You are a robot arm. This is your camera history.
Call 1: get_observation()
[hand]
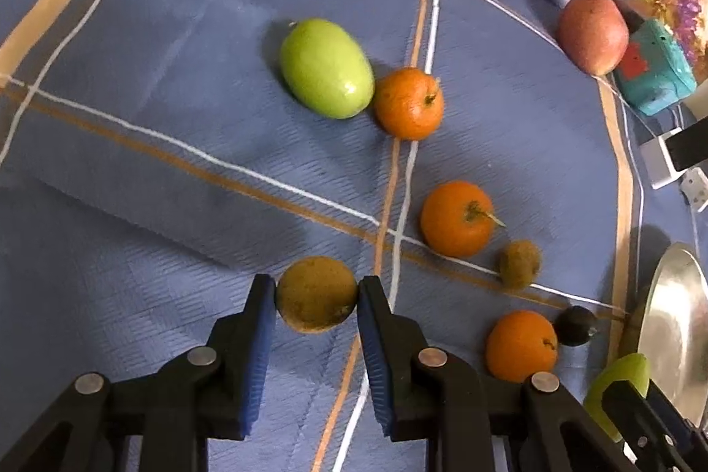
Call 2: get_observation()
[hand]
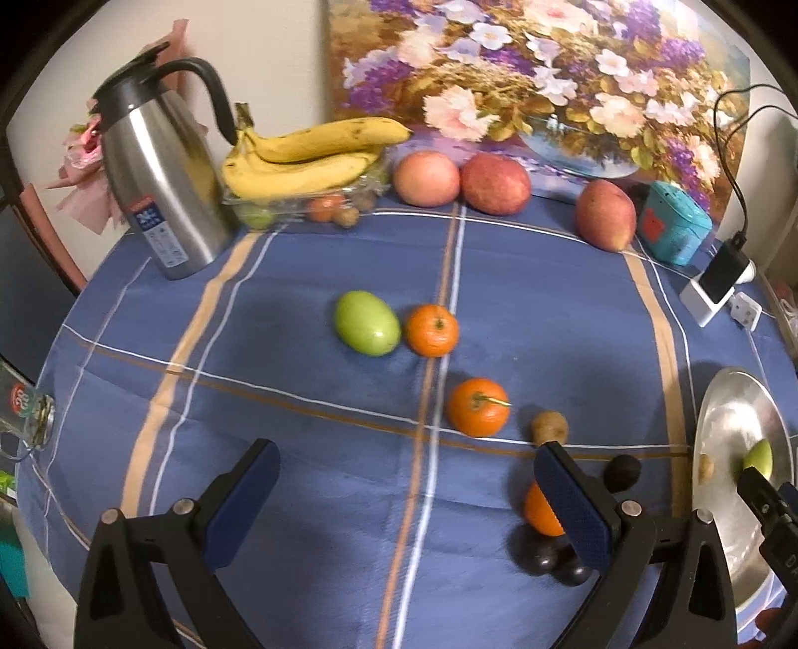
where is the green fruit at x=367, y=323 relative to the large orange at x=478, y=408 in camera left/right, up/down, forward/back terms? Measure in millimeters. 67 left, 52 up and 32 forward
